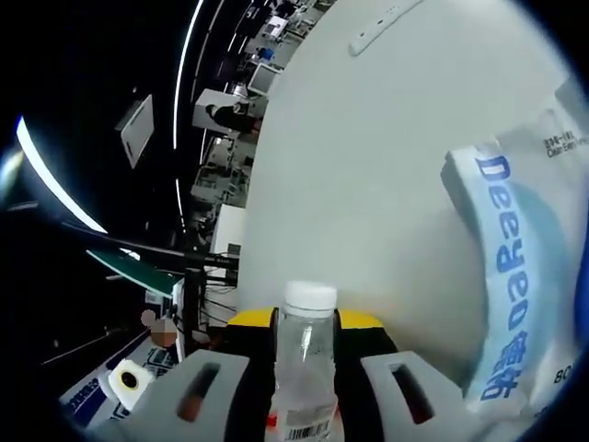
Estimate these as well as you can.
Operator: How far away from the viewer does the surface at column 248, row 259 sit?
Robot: 40.4 cm.
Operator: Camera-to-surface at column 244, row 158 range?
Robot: 433.0 cm.
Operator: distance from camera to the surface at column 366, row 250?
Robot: 12.2 cm.
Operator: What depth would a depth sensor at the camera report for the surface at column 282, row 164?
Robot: 32.2 cm.
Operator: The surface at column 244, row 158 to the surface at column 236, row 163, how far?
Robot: 22.5 cm.
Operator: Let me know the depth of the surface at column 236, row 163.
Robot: 437.9 cm.
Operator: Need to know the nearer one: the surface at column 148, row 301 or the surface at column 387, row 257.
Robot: The surface at column 387, row 257.
